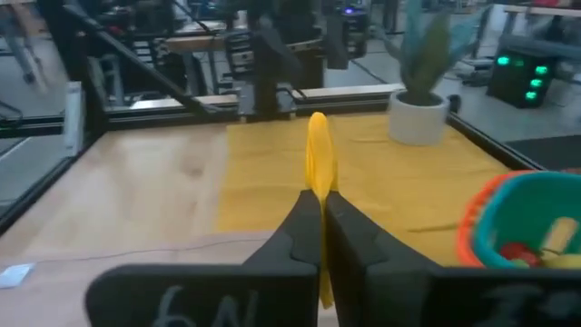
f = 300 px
> Along the viewing direction, how far away is the surface at (96, 157)?
(a) 38 cm
(b) 19 cm
(c) 27 cm
(d) 53 cm
d
> how much deeper in the frame is the surface at (496, 86) than the surface at (159, 41)
(a) 1142 cm
(b) 133 cm
(c) 272 cm
(d) 557 cm
b
> Distance between the surface at (382, 174) and the surface at (51, 289) please
(a) 71 cm
(b) 15 cm
(c) 42 cm
(d) 25 cm
c
> Which lies at a shorter distance from the camera: the surface at (382, 174) or the surface at (51, 289)?
(a) the surface at (51, 289)
(b) the surface at (382, 174)
a
> i need the depth for the surface at (335, 137)
(a) 38 cm
(b) 56 cm
b
> How far from the camera would you say the surface at (451, 134) is?
(a) 114 cm
(b) 55 cm
b
